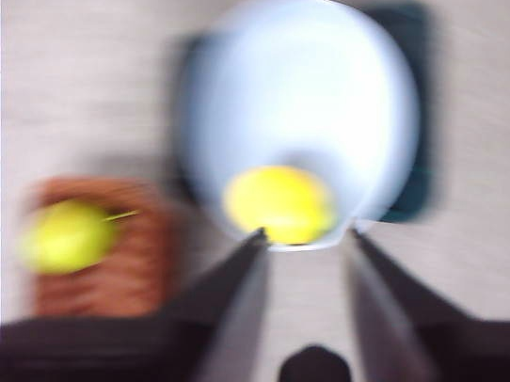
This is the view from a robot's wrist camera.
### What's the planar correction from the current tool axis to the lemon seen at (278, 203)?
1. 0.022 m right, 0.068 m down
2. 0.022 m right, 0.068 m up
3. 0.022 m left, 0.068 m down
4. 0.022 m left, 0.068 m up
3. 0.022 m left, 0.068 m down

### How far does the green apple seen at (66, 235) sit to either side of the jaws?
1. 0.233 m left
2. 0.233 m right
1. 0.233 m left

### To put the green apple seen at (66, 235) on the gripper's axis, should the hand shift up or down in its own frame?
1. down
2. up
1. down

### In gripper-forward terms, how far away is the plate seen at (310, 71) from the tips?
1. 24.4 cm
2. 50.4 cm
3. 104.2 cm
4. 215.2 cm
1. 24.4 cm

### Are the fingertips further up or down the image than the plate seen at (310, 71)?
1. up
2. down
2. down

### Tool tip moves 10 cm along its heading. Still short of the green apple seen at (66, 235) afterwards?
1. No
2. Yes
2. Yes

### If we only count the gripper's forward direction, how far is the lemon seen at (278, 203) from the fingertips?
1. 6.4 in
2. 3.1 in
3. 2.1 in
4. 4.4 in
1. 6.4 in

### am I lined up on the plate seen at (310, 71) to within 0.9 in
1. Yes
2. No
1. Yes

